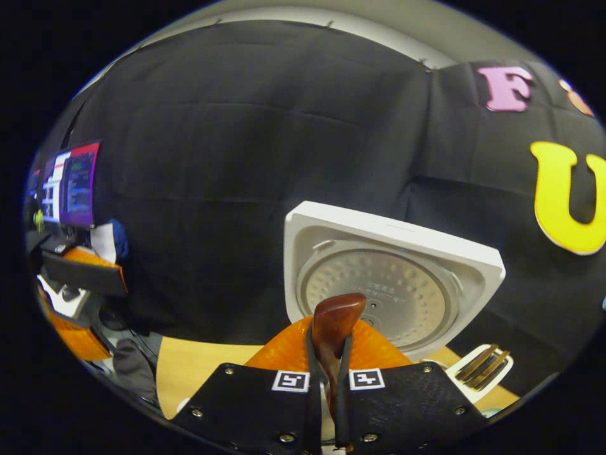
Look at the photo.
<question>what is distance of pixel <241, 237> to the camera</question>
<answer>84.9 cm or so.</answer>
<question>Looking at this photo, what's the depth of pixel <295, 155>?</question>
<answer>It's 78.0 cm away.</answer>
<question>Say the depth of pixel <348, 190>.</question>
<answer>Its depth is about 75.4 cm.</answer>
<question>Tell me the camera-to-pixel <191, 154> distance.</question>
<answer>Pixel <191, 154> sits about 67.0 cm away.</answer>
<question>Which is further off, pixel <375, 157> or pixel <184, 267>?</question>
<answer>That would be pixel <184, 267>.</answer>
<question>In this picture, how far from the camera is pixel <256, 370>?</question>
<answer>Maybe 6.8 cm.</answer>
